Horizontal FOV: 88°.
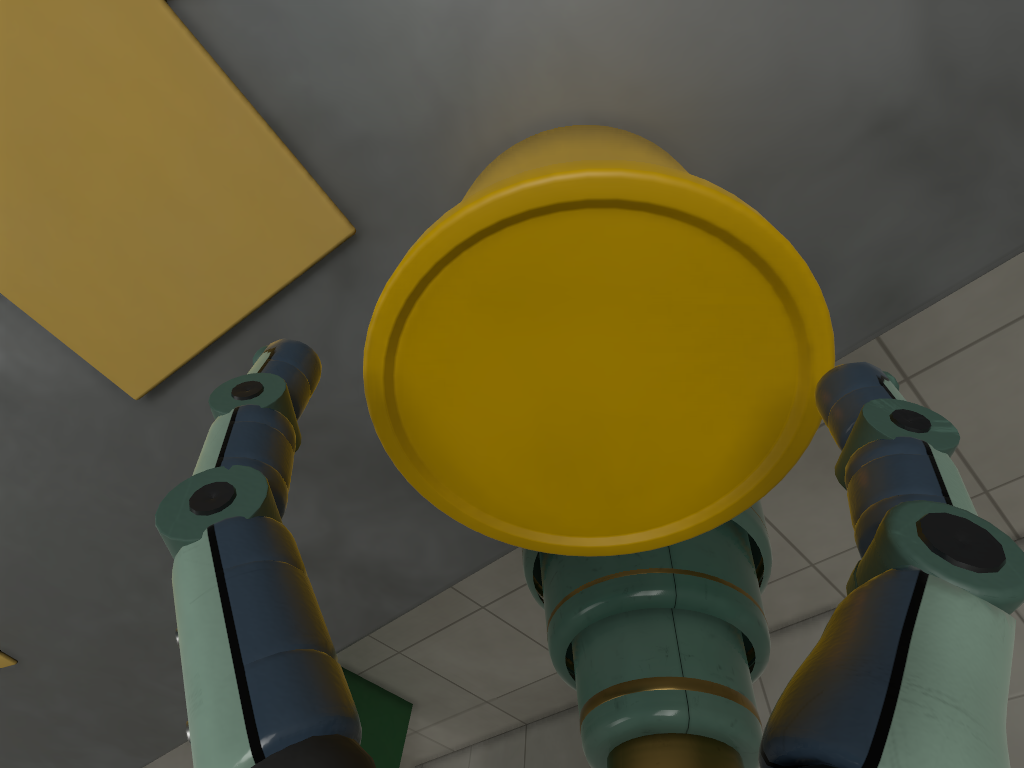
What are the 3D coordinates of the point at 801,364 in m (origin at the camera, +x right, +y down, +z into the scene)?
(0.061, -0.004, 0.111)

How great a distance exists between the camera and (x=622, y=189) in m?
0.09

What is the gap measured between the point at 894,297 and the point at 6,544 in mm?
482

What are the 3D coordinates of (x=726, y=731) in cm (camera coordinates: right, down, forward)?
(18.1, 29.4, 44.7)

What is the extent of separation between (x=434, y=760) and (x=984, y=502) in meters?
2.11

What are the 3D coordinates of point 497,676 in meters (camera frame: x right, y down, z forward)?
(-0.048, 0.976, 1.763)

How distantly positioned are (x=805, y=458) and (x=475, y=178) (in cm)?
119.1

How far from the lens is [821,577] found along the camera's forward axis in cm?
136.4

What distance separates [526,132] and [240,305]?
0.425 ft

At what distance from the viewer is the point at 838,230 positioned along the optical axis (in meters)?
0.18

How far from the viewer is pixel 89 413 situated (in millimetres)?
255

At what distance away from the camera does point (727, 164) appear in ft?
0.56

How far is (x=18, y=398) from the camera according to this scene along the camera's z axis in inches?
9.96

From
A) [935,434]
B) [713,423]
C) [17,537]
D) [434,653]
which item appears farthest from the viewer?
[434,653]

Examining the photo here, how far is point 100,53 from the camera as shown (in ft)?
0.54

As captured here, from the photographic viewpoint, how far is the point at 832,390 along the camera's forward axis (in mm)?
83

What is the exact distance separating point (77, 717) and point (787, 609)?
1539 mm

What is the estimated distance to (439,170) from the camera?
180mm

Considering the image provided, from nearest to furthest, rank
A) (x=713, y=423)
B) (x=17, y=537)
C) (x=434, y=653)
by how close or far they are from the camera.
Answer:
1. (x=713, y=423)
2. (x=17, y=537)
3. (x=434, y=653)

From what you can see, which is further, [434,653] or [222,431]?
[434,653]

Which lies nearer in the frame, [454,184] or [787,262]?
[787,262]

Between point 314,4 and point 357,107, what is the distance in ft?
0.09

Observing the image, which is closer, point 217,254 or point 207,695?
point 207,695
